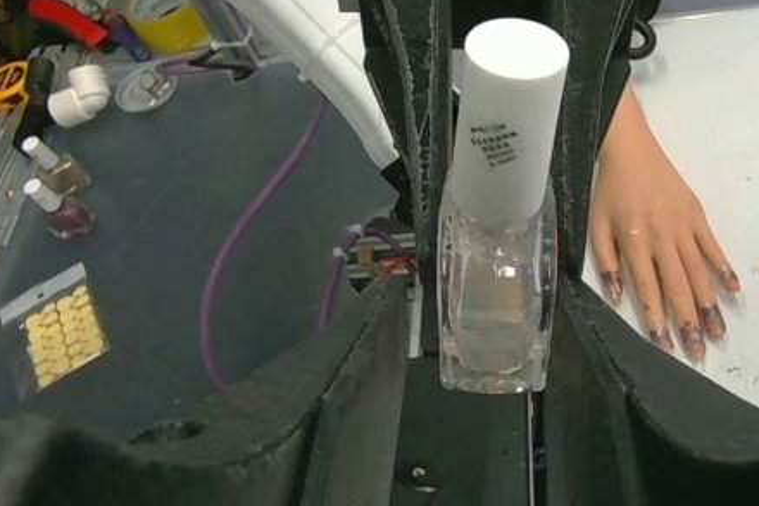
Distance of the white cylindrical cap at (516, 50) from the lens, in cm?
10.5cm
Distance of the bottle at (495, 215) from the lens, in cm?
12.0cm
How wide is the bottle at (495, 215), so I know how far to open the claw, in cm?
1.9cm
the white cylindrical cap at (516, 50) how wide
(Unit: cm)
1.4cm
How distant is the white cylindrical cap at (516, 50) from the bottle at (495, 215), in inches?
1.1in
